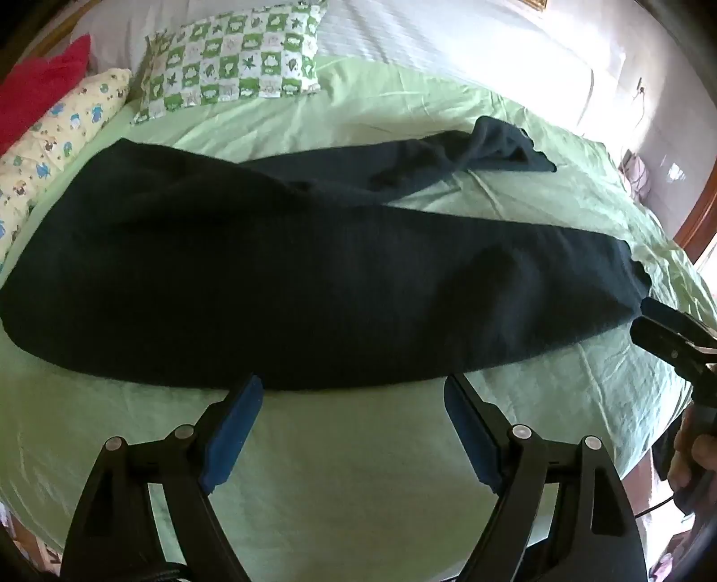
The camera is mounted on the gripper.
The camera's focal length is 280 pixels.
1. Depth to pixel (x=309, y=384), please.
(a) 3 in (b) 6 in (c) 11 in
b
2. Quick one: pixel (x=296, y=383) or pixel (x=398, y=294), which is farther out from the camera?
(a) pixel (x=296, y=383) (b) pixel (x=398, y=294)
b
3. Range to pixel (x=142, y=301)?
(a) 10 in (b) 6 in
b
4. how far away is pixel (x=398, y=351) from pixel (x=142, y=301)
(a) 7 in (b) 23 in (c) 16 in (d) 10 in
a
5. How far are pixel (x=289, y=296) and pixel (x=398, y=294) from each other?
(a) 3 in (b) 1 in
a
